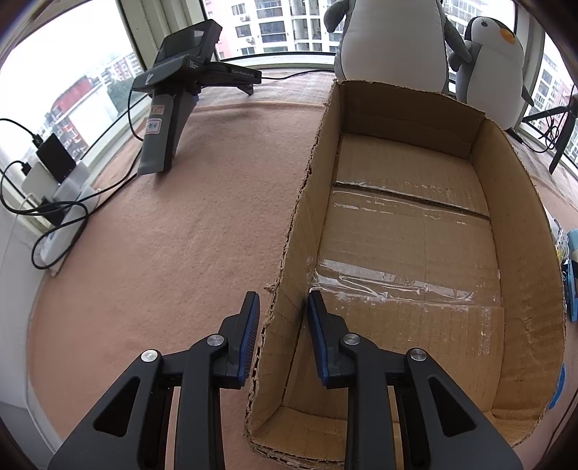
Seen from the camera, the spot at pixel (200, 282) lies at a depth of 0.15 m.
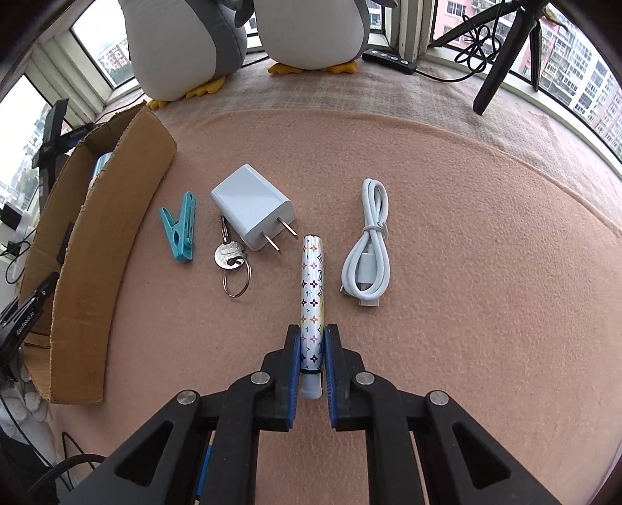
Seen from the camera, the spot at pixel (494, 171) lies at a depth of 0.15 m.
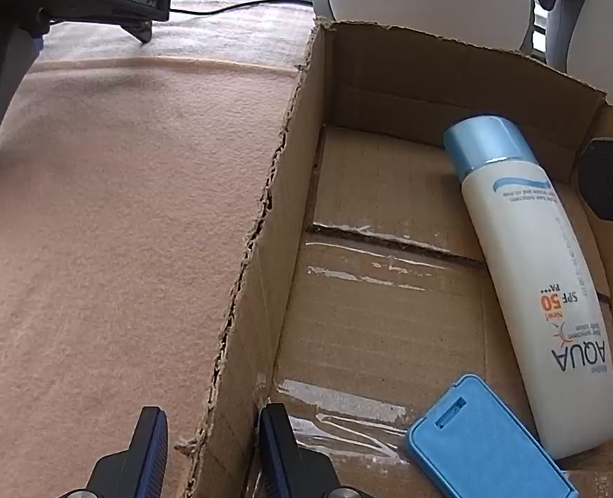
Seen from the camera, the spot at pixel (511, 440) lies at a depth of 0.12 m.
